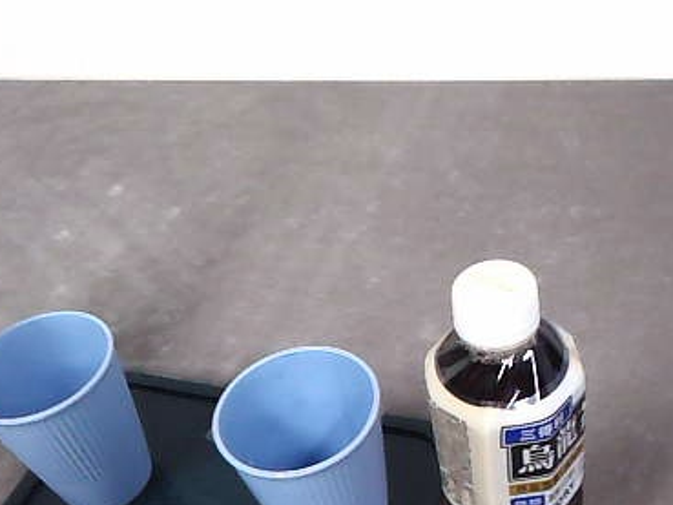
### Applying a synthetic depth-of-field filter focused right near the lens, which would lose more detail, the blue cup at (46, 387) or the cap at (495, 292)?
the blue cup

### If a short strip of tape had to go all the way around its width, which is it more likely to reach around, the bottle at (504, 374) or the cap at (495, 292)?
the cap

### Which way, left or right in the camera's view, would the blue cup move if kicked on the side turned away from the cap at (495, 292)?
right

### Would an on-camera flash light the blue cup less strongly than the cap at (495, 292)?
yes

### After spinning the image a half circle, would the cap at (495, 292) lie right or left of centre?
left

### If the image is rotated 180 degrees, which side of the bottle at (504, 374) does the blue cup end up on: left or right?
right

